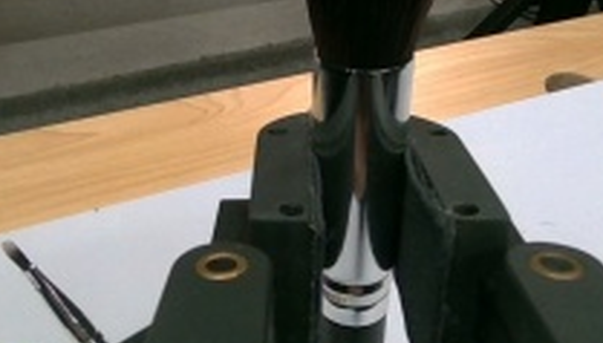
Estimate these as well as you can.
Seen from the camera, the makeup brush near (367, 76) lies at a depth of 80 mm.
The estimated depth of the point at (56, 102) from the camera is 1307 mm.
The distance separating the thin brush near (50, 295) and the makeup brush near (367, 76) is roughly 234 mm.
